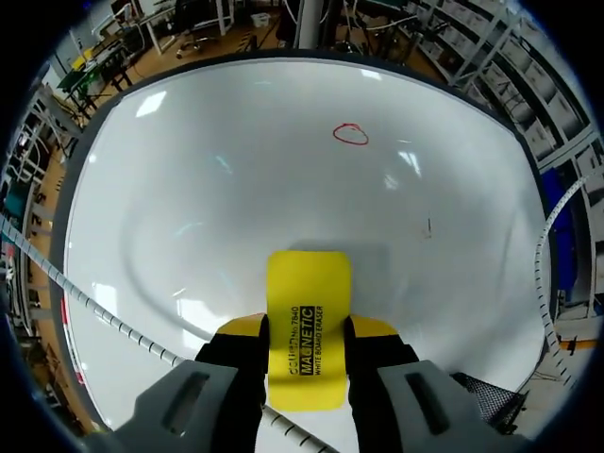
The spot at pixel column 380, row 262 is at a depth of 14.3 cm.
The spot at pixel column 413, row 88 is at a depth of 20.4 cm.
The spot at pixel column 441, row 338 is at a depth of 13.1 cm.
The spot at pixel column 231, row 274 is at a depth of 13.3 cm.
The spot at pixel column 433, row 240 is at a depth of 15.1 cm.
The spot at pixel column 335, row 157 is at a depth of 16.1 cm.
